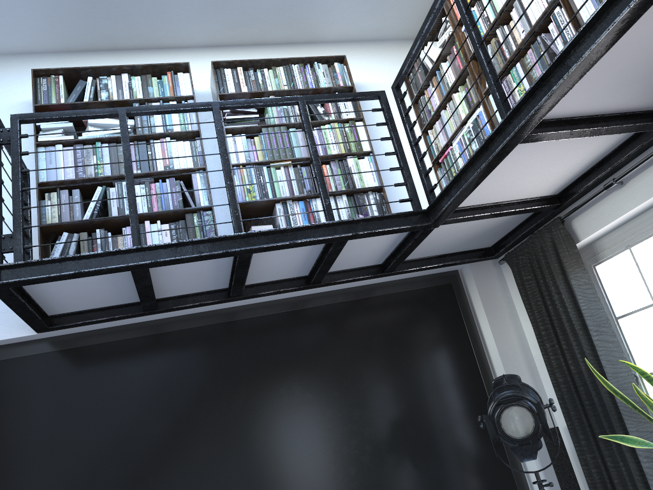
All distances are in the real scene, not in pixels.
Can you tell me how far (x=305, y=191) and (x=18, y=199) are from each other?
5.72 feet

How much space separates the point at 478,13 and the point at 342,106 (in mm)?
1138

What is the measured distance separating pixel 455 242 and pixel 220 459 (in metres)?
2.06

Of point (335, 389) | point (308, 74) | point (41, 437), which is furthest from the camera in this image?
point (308, 74)

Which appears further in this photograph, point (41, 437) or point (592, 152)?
point (41, 437)

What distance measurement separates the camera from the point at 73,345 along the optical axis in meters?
3.51

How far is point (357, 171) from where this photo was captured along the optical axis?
13.1 ft

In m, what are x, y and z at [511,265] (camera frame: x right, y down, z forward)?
(1.30, 0.30, 3.96)

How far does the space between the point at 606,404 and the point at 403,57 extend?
3130mm

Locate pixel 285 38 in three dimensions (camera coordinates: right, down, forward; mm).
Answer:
(-336, -1502, 4621)

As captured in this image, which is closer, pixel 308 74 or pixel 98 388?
pixel 98 388

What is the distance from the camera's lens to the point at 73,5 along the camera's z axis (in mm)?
3840

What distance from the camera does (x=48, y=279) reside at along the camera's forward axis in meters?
2.64

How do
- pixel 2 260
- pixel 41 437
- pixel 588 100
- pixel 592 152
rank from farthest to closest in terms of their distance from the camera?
1. pixel 41 437
2. pixel 592 152
3. pixel 2 260
4. pixel 588 100

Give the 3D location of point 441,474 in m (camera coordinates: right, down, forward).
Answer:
(0.74, 1.63, 3.65)

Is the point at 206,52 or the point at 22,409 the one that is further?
the point at 206,52

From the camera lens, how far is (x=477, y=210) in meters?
3.29

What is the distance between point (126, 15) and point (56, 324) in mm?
2188

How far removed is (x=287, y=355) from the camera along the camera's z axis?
3760 mm

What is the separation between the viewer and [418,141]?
3257mm

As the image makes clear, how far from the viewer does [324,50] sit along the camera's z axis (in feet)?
15.6

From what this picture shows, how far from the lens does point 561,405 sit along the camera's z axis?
3556mm

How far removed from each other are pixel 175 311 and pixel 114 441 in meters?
0.83
